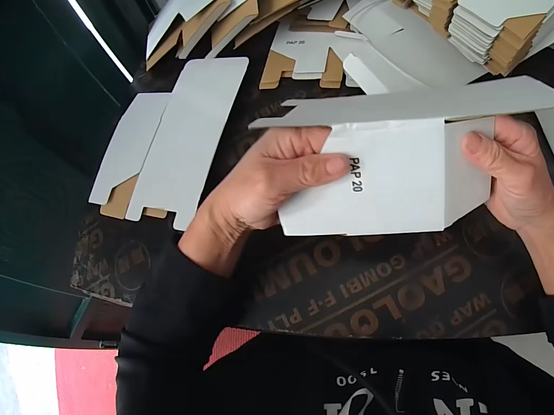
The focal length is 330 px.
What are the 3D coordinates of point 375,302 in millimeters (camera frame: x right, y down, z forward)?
(96, 97, 313)

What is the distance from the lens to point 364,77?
35.9 centimetres

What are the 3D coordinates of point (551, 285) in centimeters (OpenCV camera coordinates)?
(25.2, 7.7, 22.4)

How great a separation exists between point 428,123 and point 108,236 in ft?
1.342

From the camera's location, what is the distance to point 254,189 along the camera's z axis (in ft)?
0.786

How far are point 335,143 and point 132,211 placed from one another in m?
0.288

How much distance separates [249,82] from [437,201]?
0.311 meters

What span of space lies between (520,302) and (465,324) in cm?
7.0

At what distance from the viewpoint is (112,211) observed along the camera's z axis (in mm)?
409

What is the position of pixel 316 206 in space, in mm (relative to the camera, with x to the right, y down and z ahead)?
(31, 0, 261)

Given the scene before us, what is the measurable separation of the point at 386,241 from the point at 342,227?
9.3 cm

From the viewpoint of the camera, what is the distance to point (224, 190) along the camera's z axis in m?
0.257

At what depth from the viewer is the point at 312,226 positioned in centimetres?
27.0

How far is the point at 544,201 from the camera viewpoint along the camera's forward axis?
0.633 ft

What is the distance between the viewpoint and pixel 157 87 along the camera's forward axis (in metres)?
0.488

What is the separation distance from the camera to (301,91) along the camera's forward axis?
0.416 metres

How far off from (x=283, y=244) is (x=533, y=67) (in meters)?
0.476

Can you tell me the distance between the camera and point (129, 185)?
1.364 ft
